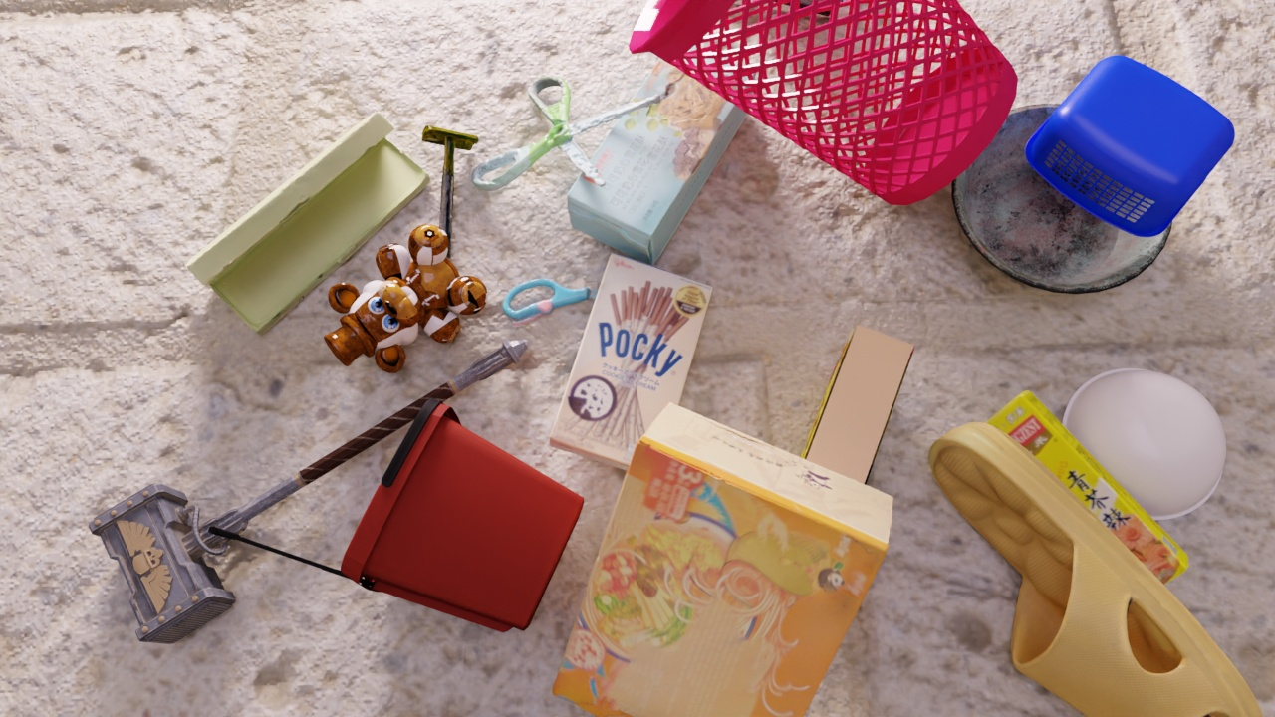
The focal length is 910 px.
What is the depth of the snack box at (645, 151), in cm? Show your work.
Opposite edges: (701, 84), (602, 243)
Physical size across the view ≈ 14.6 cm
Apparent size = sqrt((701 - 602)^2 + (243 - 84)^2) = 187 px
Depth = focal length * physical size / apparent size = 910 * 14.6 / 187 = 71.0 cm
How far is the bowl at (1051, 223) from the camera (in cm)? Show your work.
Opposite edges: (1007, 116), (1151, 265)
Physical size across the view ≈ 15.6 cm
Apparent size = sqrt((1151 - 1007)^2 + (265 - 116)^2) = 207 px
Depth = focal length * physical size / apparent size = 910 * 15.6 / 207 = 68.6 cm
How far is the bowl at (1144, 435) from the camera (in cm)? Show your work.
Opposite edges: (1087, 380), (1206, 501)
Physical size across the view ≈ 11.7 cm
Apparent size = sqrt((1206 - 1087)^2 + (501 - 380)^2) = 170 px
Depth = focal length * physical size / apparent size = 910 * 11.7 / 170 = 62.6 cm
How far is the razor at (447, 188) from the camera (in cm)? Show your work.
Opposite edges: (478, 138), (450, 249)
Physical size across the view ≈ 9.1 cm
Apparent size = sqrt((478 - 450)^2 + (249 - 138)^2) = 114 px
Depth = focal length * physical size / apparent size = 910 * 9.1 / 114 = 72.6 cm
